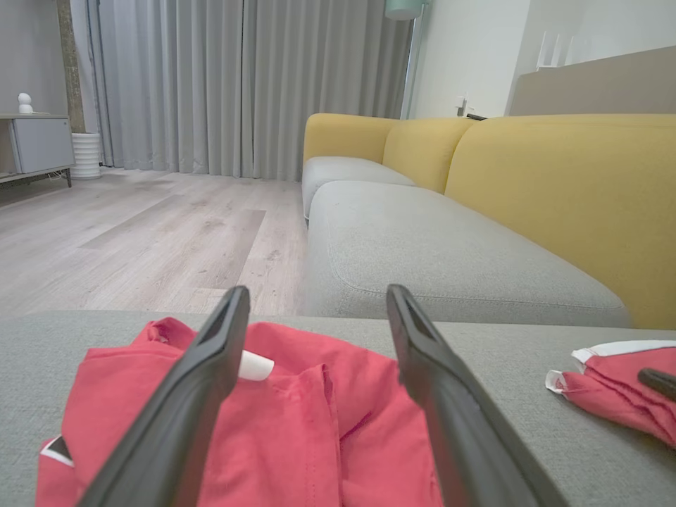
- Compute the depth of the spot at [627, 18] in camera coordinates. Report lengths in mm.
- Looks like 1364 millimetres.
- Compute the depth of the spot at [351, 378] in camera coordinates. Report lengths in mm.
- Looks like 220 millimetres.
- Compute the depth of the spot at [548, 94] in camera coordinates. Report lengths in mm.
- Looks like 1466 millimetres.
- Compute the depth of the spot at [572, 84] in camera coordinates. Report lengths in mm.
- Looks like 1346 millimetres.
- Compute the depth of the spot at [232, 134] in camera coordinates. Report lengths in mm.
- Looks like 3362 millimetres.
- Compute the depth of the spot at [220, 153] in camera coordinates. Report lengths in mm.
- Looks like 3402 millimetres.
